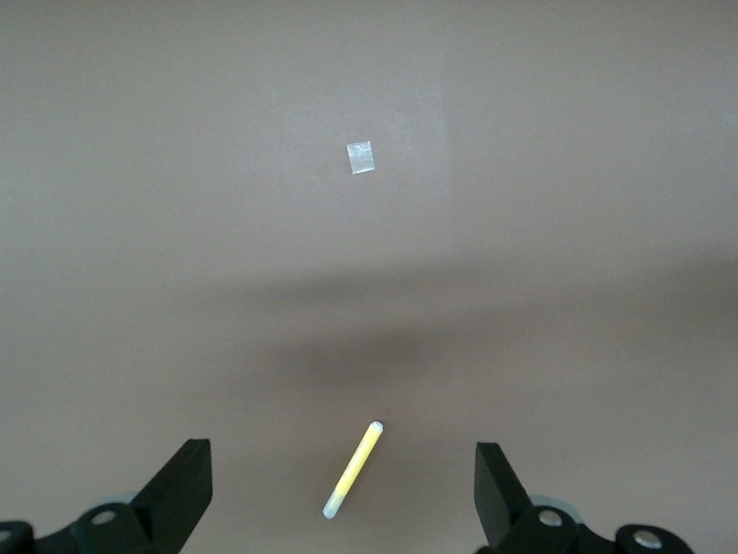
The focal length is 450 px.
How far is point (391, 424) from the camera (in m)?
0.52
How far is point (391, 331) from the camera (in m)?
0.50
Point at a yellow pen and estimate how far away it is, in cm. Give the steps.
Pixel: (375, 429)
Edge pixels: (326, 516), (379, 423)
Size in pixels = √((379 - 326)² + (516 - 423)²) = 107 px
Actual size ≈ 13.1 cm
Depth = focal length · actual size / size in pixels = 450 · 13.1 / 107 = 55.1 cm
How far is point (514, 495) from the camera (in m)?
0.12
